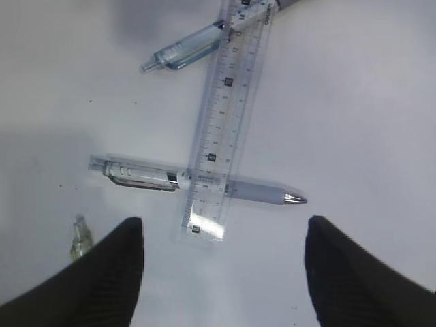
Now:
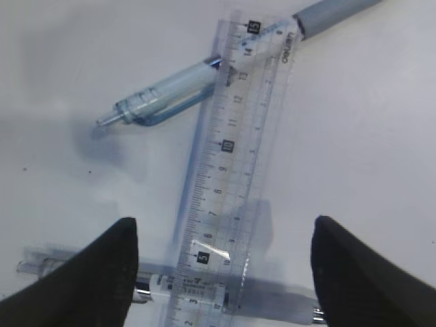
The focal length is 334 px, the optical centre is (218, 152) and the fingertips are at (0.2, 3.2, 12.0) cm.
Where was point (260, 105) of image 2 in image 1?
[250, 54]
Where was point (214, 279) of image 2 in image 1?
[219, 172]
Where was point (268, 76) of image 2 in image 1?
[255, 34]
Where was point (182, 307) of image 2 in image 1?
[198, 190]
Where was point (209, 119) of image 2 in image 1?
[216, 64]
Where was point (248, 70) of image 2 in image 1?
[242, 30]
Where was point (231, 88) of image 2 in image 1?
[231, 42]
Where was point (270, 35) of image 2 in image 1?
[257, 5]
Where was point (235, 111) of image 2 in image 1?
[233, 58]
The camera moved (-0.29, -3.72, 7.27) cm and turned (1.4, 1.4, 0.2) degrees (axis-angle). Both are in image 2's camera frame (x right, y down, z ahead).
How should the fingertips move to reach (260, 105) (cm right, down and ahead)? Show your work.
In image 1: (250, 54)
Lens distortion: small
Without the rotation = (250, 54) rotated by (-1.4, -1.4, -0.2) degrees = (241, 63)
Parallax in y = 63 - 105 = -42 px
Pixels from centre = 63 - 152 = -89 px
Depth = (focal length * move down - pixels from centre * move ahead) / parallax = (334 * (-3.72) - (-89) * 7.27) / (-42) = (-1242.48 - (-647.03)) / (-42) = -595.45 / (-42) = 14.2 cm
Right of the camera = (x - centre x) * depth / focal length = (260 - 218) * 14.2 / 334 = 1.8 cm
Down from the camera = (y - centre y) * depth / focal length = (105 - 152) * 14.2 / 334 = -2.0 cm
Offset = (right, down, depth) - fingertips = (1.8, -2.0, 14.2) - (0.2, 3.2, 12.0) = (1.6, -5.2, 2.2) cm
Between the fingers? no
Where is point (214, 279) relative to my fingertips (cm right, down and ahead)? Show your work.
In image 1: (219, 172)
Lens distortion: small
Without the rotation = (219, 172) rotated by (-1.4, -1.4, -0.2) degrees = (211, 180)
Parallax in y = 180 - 279 = -99 px
Pixels from centre = 180 - 152 = 28 px
Depth = (focal length * move down - pixels from centre * move ahead) / parallax = (334 * (-3.72) - 28 * 7.27) / (-99) = (-1242.48 - 203.56) / (-99) = -1446.04 / (-99) = 14.6 cm
Right of the camera = (x - centre x) * depth / focal length = (214 - 218) * 14.6 / 334 = -0.2 cm
Down from the camera = (y - centre y) * depth / focal length = (279 - 152) * 14.6 / 334 = 5.6 cm
Offset = (right, down, depth) - fingertips = (-0.2, 5.6, 14.6) - (0.2, 3.2, 12.0) = (-0.4, 2.4, 2.6) cm
Between the fingers? no
